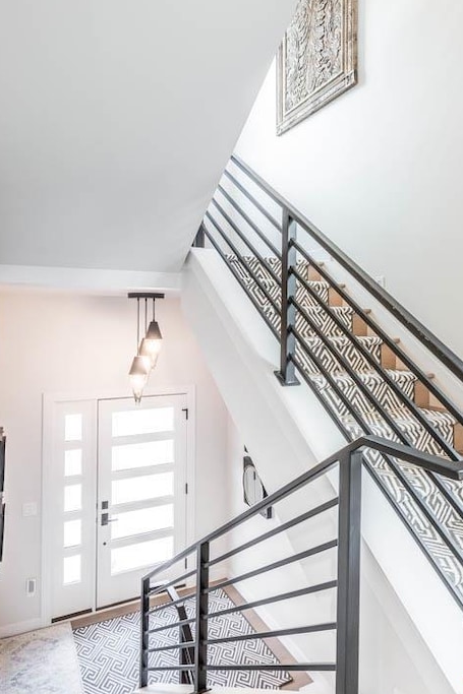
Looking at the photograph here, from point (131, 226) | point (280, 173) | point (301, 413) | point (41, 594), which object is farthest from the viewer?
point (41, 594)

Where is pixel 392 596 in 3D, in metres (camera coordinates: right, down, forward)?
(0.44, 0.68, 1.37)

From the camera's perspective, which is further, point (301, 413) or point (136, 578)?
point (136, 578)

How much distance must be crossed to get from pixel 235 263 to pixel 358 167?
1073mm

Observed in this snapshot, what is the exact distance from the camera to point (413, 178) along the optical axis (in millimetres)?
2566

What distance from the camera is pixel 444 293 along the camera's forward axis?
2.42 meters

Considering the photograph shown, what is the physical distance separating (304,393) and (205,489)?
363 cm

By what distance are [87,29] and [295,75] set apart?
2445 mm

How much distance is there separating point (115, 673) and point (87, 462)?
1.70 metres

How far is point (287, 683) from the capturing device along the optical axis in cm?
383

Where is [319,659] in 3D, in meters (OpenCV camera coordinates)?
(0.34, 1.20, 1.95)

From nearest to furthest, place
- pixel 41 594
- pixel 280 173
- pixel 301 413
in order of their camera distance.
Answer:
pixel 301 413
pixel 280 173
pixel 41 594

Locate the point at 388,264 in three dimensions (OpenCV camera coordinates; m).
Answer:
(0.92, -0.49, 2.77)

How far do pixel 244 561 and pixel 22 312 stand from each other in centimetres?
321

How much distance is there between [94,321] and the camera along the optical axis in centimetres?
459

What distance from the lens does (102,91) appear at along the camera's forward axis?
5.56 ft

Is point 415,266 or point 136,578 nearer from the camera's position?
point 415,266

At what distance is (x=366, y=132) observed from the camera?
2873 millimetres

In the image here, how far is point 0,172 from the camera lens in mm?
1907

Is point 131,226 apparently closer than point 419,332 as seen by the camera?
No

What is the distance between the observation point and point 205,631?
226cm

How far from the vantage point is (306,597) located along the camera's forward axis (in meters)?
1.93

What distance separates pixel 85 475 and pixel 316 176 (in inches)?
135
